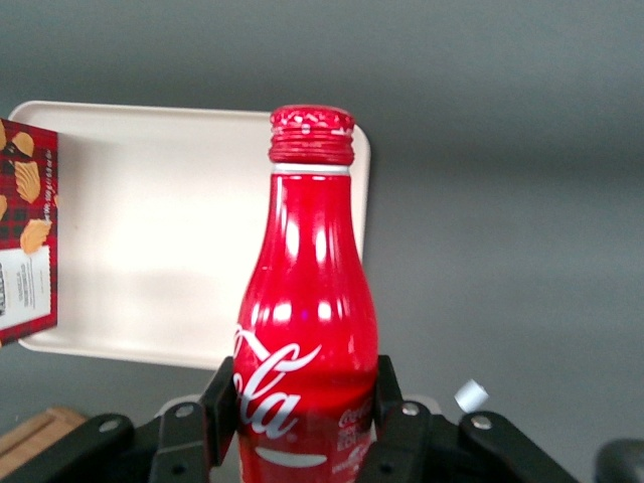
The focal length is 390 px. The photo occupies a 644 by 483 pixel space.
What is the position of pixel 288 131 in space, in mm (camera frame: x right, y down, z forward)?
(-12, -33, 116)

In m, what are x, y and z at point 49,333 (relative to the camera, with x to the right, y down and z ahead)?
(-0.311, 0.103, 0.431)

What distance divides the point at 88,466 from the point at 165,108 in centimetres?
38.3

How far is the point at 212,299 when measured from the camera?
0.416 m

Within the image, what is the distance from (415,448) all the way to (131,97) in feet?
1.446

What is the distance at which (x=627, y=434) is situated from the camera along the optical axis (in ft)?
1.306

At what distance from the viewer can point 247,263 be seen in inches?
16.19

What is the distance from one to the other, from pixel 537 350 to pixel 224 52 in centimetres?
44.7

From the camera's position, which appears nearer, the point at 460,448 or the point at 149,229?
the point at 460,448

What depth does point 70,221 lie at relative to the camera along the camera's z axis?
1.380ft

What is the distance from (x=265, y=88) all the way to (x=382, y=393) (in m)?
0.356

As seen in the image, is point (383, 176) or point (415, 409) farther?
point (383, 176)

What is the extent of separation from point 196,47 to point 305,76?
0.118 meters

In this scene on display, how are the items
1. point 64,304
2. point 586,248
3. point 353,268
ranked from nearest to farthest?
point 353,268 → point 586,248 → point 64,304

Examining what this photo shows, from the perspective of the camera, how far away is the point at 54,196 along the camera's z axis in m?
0.414

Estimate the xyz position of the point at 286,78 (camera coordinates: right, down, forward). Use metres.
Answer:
(-0.041, -0.167, 0.396)

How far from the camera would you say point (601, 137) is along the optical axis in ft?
1.251

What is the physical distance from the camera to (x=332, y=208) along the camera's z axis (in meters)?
0.119

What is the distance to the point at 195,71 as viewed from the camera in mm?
401

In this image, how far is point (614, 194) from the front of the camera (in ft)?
1.260

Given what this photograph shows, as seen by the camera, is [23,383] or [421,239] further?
[23,383]

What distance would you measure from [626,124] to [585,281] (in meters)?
0.160

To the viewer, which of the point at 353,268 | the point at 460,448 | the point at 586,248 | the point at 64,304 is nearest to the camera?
the point at 460,448
